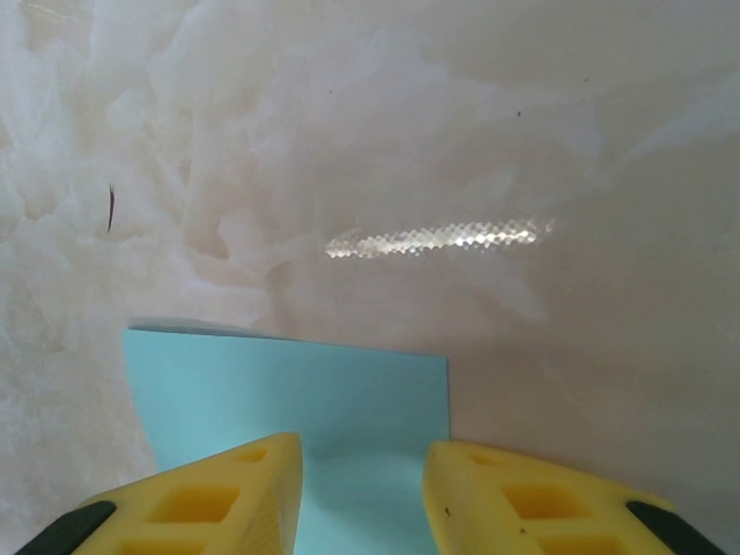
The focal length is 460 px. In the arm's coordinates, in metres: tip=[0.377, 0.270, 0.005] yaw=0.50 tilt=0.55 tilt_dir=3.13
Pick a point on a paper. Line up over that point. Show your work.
Paper: pixel (301, 387)
Where the gripper would land: (381, 445)
Error right in the picture ≈ -0.020 m
Error up in the picture ≈ 0.009 m
Picture right, in the arm's axes = (cos(yaw), sin(yaw)) = (cos(0.50), sin(0.50)) = (0.878, 0.479)
Picture up, in the arm's axes = (-sin(yaw), cos(yaw)) = (-0.479, 0.878)
Move = error right × picture right + error up × picture up = -0.020 × (0.878, 0.479) + 0.009 × (-0.479, 0.878) = (-0.022, -0.002) m
Target = tip + move = (0.377, 0.270) + (-0.022, -0.002) = (0.355, 0.268) m
Distance to move = √((-0.022)² + (-0.002)²) = 0.022 m
Lined up to begin with (within 0.02 m)? 0.022 ≥ 0.02, so no
